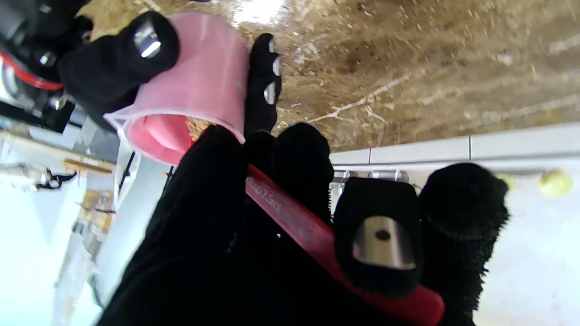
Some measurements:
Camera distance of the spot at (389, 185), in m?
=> 0.065 m.
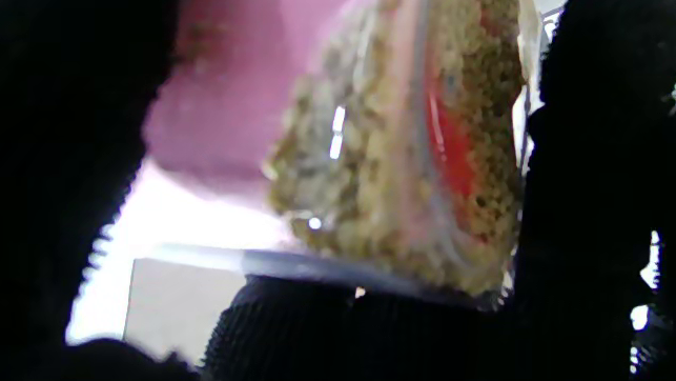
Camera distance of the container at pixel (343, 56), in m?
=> 0.074 m.
